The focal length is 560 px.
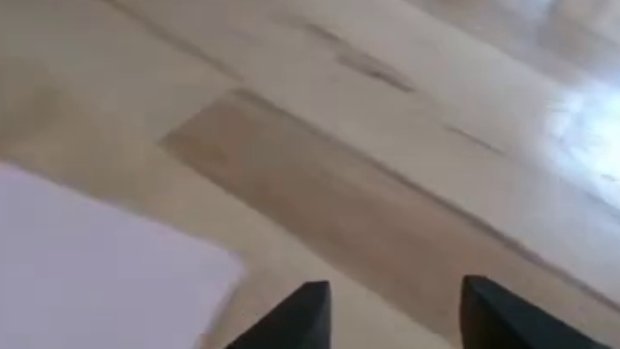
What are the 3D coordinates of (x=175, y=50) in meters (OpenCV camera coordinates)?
(-0.046, -0.043, 0.202)

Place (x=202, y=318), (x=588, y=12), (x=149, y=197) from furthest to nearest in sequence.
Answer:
(x=588, y=12)
(x=149, y=197)
(x=202, y=318)

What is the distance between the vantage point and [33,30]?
20.1 centimetres

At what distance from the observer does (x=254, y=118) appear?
18.4 centimetres

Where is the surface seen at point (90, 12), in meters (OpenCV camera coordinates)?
(-0.079, -0.058, 0.211)

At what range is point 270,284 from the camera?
0.474 feet

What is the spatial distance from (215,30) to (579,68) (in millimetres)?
148

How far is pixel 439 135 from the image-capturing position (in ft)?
0.619

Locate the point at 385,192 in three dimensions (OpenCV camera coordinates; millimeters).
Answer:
(23, 6, 169)

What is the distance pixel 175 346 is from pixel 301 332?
62mm

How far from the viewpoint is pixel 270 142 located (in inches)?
6.99

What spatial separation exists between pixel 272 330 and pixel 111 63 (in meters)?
0.142

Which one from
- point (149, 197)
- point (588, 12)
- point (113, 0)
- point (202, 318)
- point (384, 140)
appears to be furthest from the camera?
point (588, 12)

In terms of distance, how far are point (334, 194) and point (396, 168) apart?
0.92 inches

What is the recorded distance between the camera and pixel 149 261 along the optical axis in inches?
5.66

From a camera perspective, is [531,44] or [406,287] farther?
[531,44]

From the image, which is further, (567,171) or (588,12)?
(588,12)

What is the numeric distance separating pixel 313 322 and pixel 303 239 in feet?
0.233

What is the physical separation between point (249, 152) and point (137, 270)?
0.050 metres

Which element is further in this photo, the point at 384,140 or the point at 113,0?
the point at 113,0

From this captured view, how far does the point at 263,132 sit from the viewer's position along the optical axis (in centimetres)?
18.0

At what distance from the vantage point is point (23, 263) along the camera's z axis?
14.1cm

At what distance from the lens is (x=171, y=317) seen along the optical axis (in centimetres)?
13.5
